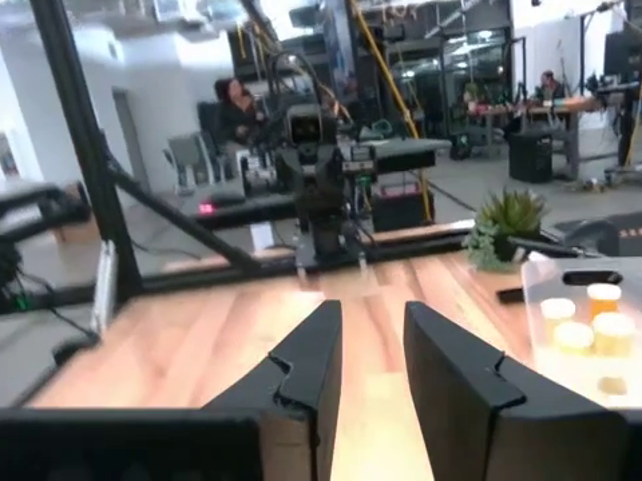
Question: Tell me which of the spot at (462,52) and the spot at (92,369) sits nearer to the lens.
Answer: the spot at (92,369)

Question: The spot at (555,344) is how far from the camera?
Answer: ~0.35 m

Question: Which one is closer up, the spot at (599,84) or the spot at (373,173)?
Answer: the spot at (373,173)

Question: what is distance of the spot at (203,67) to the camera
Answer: ~4.68 m

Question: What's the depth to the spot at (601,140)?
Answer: ~4.17 m

